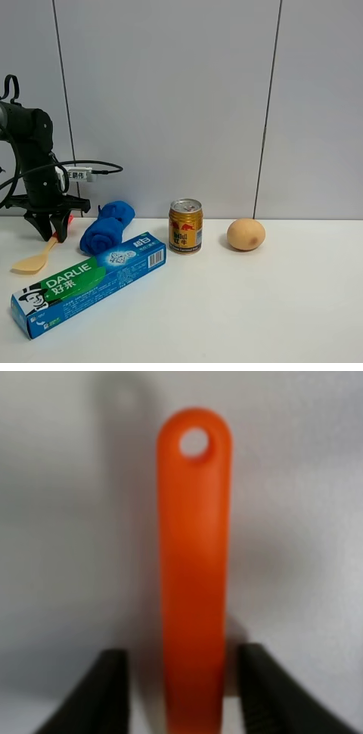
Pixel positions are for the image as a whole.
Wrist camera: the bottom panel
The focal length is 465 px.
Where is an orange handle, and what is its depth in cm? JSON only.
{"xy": [194, 557], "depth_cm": 9.5}
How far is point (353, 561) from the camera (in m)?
0.11
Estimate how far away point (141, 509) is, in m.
0.11
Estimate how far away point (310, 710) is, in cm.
8.7
